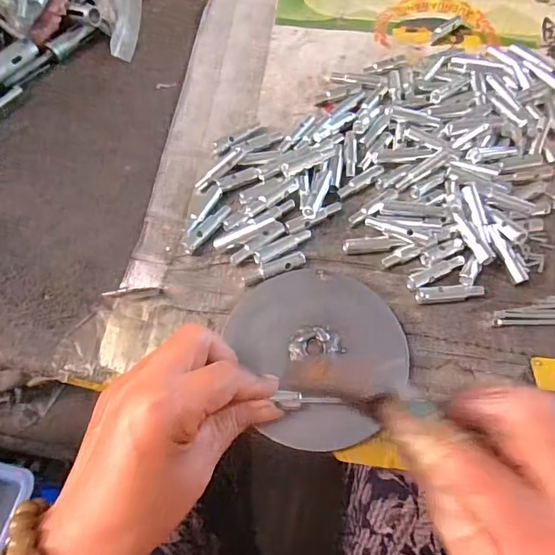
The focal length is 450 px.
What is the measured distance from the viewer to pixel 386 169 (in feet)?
1.306

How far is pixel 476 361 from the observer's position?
12.74 inches

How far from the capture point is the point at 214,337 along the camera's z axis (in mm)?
272

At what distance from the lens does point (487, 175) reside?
38.4cm

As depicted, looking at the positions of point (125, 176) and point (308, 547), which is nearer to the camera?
point (125, 176)

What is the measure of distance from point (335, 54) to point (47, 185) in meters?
0.316

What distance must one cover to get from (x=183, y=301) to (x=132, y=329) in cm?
4.1

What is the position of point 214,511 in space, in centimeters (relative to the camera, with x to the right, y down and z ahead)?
(-5.4, 20.3, 39.2)

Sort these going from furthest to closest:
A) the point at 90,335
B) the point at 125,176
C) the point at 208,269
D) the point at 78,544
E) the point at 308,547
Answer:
the point at 308,547 > the point at 125,176 > the point at 208,269 > the point at 90,335 > the point at 78,544

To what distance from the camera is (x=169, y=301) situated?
33.4 centimetres

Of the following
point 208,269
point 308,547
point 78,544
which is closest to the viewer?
point 78,544

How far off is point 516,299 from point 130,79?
1.355 feet

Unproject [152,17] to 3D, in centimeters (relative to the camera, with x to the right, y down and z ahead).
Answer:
(-13.7, -28.4, 49.4)

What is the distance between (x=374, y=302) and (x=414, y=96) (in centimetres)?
22.6

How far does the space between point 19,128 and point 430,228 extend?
381 millimetres

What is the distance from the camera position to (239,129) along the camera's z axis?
0.425 meters

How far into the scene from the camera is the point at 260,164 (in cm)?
39.1

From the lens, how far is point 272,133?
41.8 cm

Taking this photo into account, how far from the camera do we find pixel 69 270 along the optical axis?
0.348 metres

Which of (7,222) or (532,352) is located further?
(7,222)

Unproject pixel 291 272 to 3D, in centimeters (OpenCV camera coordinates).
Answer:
(1.0, -0.3, 34.3)

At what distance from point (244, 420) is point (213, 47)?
1.290ft

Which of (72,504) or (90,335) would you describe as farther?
(90,335)
